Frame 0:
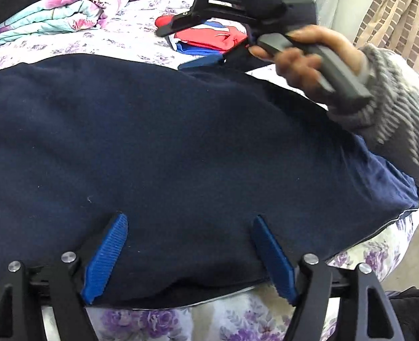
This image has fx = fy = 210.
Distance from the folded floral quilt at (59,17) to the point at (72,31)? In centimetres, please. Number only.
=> 5.3
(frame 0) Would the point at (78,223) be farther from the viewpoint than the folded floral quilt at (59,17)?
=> no
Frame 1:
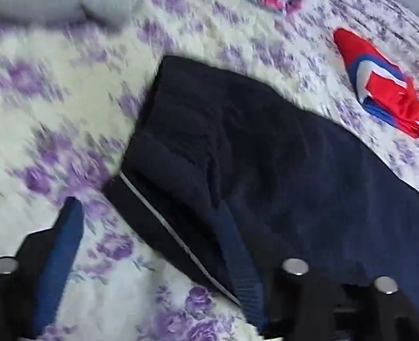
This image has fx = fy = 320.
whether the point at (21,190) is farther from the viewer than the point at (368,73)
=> no
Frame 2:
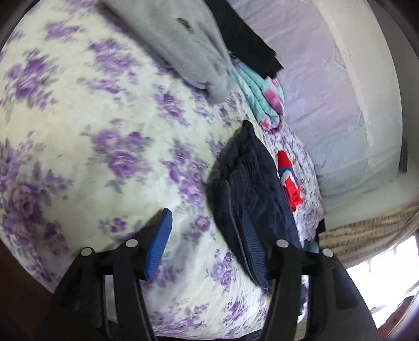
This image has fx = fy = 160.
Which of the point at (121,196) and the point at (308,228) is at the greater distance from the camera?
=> point at (308,228)
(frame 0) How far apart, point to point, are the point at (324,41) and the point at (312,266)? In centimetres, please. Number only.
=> 19.9
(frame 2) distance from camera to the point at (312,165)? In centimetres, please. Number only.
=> 92.1
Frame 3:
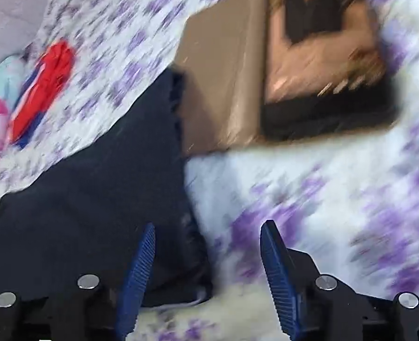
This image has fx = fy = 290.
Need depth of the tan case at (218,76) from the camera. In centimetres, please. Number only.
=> 19.5
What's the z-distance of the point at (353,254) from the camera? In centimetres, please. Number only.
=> 10.6
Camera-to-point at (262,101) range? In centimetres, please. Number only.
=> 16.2
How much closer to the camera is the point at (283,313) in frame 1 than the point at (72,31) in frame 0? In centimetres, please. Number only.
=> 21.5
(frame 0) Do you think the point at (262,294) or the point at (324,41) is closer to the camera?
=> point at (262,294)
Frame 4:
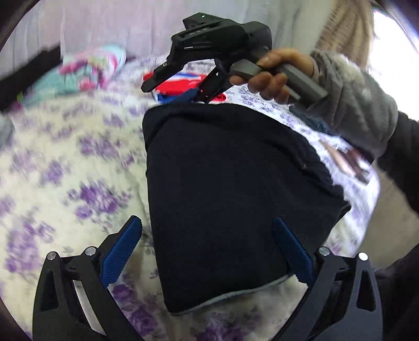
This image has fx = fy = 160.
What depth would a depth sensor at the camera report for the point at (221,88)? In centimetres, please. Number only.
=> 21.5
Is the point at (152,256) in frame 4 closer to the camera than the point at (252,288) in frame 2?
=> yes
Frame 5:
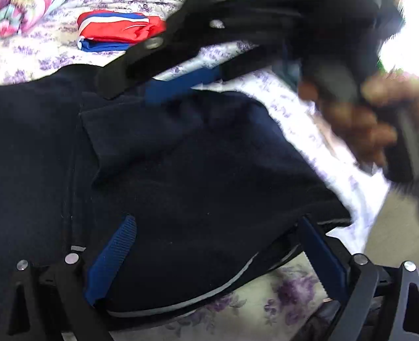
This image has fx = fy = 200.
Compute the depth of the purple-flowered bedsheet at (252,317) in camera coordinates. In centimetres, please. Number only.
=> 10.9
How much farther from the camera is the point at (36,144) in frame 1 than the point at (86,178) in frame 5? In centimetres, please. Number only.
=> 7.0
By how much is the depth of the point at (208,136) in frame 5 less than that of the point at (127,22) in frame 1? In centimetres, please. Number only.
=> 11.0
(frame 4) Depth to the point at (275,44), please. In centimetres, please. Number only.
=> 74.2
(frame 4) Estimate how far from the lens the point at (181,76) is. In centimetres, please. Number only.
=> 43.3
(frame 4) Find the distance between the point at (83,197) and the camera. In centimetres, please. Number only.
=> 13.6
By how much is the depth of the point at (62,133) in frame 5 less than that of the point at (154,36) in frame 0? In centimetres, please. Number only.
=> 25.3
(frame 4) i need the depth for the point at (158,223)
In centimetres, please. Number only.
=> 12.1
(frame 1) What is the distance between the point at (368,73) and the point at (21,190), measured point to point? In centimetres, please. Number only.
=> 55.7
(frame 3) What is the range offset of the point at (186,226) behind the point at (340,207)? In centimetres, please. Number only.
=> 3.7
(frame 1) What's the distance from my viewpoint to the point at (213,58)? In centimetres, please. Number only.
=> 35.2
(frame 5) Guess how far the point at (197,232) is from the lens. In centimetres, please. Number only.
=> 12.3
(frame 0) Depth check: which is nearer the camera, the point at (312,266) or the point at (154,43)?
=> point at (312,266)
